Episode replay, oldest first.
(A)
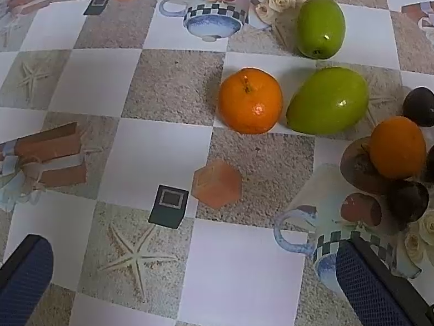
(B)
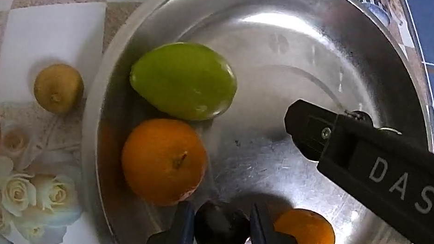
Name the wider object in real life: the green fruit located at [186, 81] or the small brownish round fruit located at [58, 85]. the green fruit
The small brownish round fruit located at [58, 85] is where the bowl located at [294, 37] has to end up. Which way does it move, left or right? left
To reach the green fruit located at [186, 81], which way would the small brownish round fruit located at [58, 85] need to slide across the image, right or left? right
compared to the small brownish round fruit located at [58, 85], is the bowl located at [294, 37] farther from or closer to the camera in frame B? farther
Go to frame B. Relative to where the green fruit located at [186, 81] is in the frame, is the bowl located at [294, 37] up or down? up
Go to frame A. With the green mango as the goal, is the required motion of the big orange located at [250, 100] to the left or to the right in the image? right
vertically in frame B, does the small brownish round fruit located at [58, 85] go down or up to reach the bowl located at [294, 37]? up
